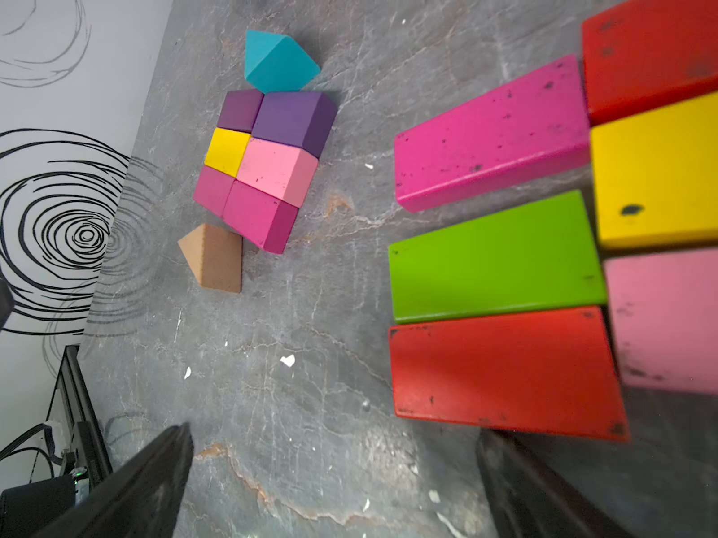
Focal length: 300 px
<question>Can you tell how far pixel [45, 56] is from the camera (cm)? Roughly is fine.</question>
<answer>Roughly 41 centimetres</answer>
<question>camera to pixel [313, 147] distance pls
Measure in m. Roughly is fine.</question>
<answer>Roughly 0.17 metres</answer>
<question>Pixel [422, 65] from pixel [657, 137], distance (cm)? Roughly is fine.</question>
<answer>Roughly 10 centimetres</answer>
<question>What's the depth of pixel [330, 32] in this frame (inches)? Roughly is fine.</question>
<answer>Roughly 8 inches</answer>
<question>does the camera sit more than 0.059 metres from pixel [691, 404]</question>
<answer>Yes</answer>
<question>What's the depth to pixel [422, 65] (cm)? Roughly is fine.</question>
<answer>Roughly 14 centimetres</answer>
